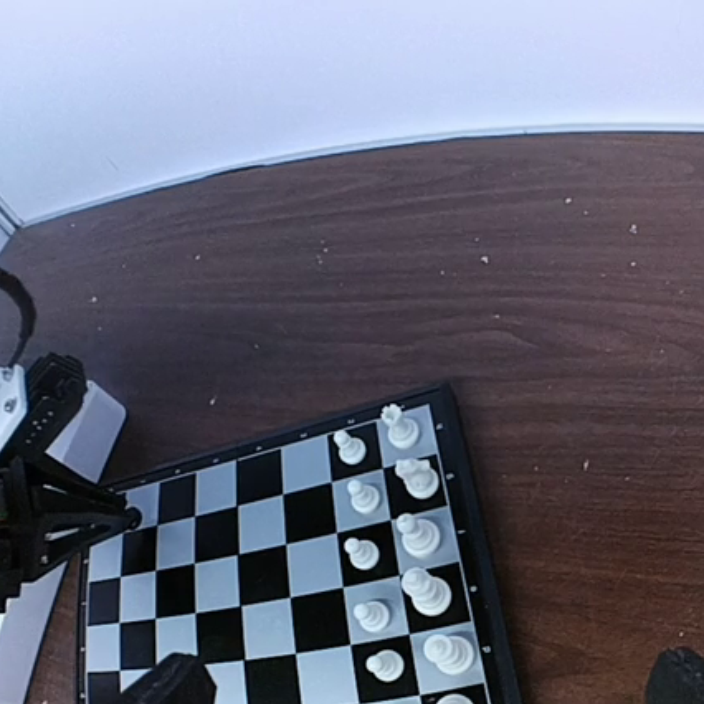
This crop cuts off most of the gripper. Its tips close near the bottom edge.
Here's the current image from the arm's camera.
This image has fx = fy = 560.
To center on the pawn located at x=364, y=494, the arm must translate left.
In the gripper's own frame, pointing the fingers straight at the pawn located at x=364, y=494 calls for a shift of 3.3 centimetres left and 8.1 centimetres down.
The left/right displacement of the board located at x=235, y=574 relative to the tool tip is 11.0 centimetres left.
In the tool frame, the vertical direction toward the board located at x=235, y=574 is down.
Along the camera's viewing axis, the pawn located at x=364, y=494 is 29.4 centimetres out.
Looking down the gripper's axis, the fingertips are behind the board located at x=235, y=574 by 17.1 centimetres.
